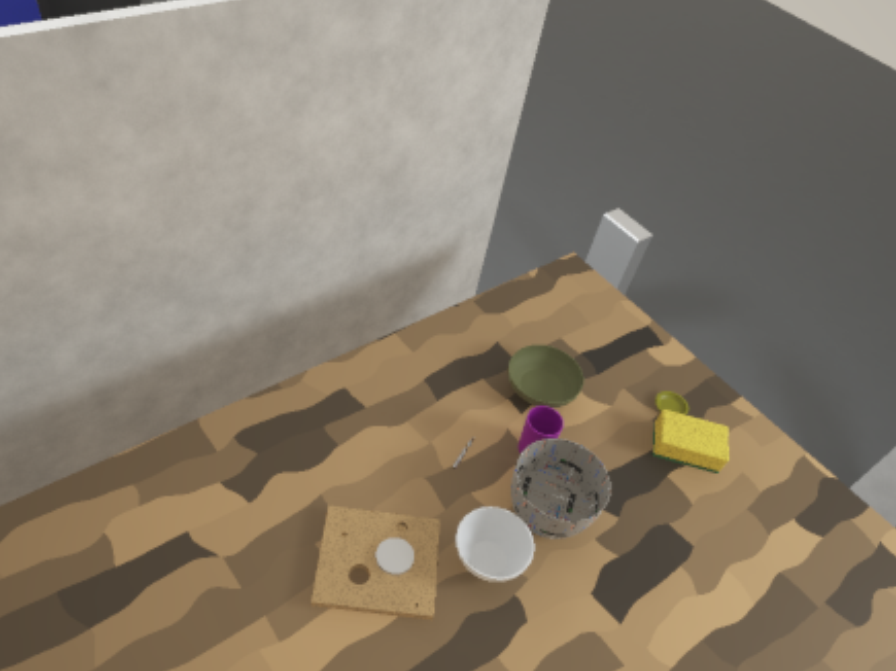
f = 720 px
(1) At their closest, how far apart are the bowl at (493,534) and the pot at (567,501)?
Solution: 12 mm
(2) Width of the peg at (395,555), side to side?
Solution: 47 mm
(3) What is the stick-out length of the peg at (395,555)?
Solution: 6 mm
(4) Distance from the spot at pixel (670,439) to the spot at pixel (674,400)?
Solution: 118 mm
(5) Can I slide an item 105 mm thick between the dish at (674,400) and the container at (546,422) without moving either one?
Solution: yes
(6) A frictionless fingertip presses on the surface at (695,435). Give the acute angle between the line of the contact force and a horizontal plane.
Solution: 90°
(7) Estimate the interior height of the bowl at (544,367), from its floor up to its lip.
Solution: 31 mm
